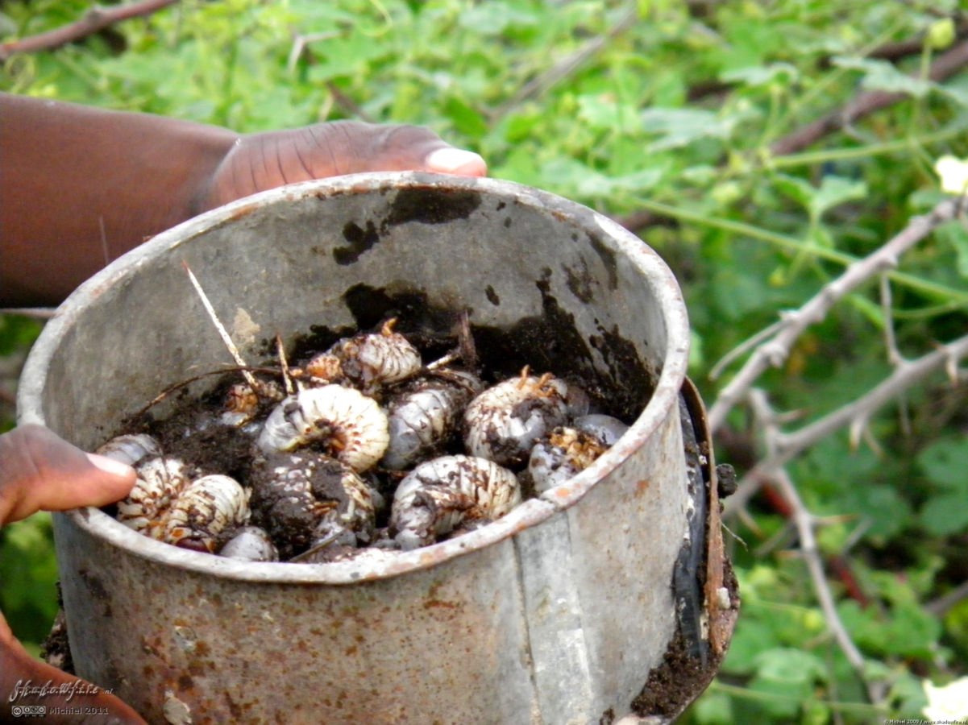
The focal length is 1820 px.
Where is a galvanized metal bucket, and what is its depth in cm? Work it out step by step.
Position in the image: (429, 604)
Endpoints: (23, 420), (682, 464)
Apparent size = sqrt((682 - 23)^2 + (464 - 420)^2) = 660 px
Real size: about 18.5 cm
Distance from the camera = focal length * real size / apparent size = 1820 * 18.5 / 660 = 51.0 cm
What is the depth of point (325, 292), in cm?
62.6
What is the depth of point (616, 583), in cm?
50.4
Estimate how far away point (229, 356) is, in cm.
61.6
